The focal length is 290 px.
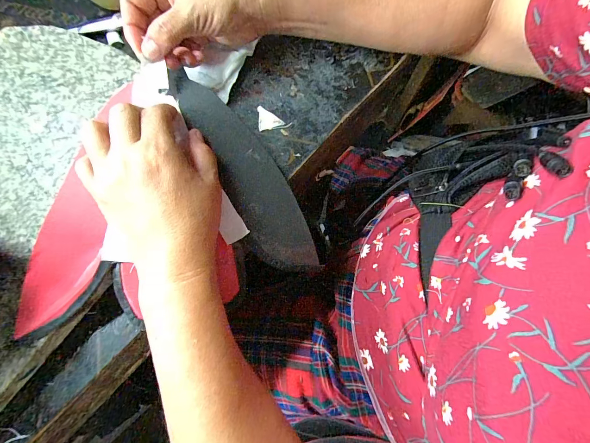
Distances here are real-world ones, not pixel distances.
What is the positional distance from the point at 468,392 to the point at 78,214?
0.298 m

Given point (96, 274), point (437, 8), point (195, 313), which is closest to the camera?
point (195, 313)

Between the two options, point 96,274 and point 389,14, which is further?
point 389,14

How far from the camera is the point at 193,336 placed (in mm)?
183

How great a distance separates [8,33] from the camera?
29.0 centimetres

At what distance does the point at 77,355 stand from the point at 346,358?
0.830 feet

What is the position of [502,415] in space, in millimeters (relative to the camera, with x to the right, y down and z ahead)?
(104, 97, 147)

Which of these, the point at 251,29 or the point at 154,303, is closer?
the point at 154,303

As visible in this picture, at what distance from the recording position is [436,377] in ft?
0.673

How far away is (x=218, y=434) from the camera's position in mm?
175

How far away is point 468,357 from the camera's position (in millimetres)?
180

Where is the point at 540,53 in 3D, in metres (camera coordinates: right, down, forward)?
(0.193, -0.132, 0.231)

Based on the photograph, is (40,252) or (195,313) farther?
(40,252)

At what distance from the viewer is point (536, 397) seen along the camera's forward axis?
144 mm

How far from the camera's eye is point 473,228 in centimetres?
26.2

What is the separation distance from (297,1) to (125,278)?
26.3 centimetres

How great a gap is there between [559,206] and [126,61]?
0.369m

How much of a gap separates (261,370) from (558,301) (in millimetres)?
333

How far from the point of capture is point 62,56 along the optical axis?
0.282 meters

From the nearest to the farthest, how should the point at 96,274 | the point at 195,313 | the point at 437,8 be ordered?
the point at 195,313
the point at 96,274
the point at 437,8

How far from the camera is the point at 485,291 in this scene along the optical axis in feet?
0.631

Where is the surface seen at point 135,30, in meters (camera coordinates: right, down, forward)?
(-0.129, -0.154, 0.237)

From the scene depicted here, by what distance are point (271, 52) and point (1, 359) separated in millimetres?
341
